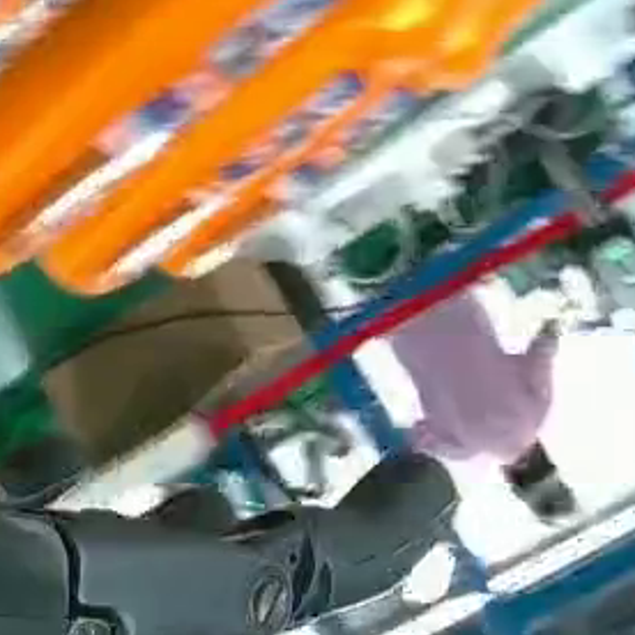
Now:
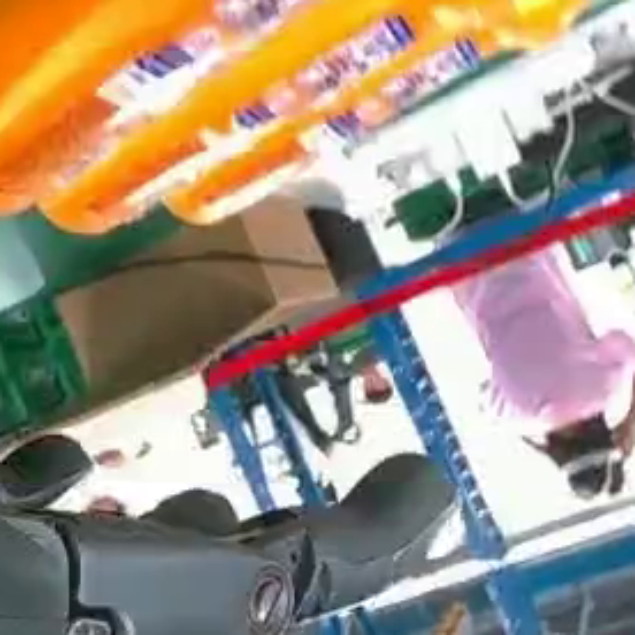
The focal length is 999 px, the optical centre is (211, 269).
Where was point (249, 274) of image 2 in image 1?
[221, 329]
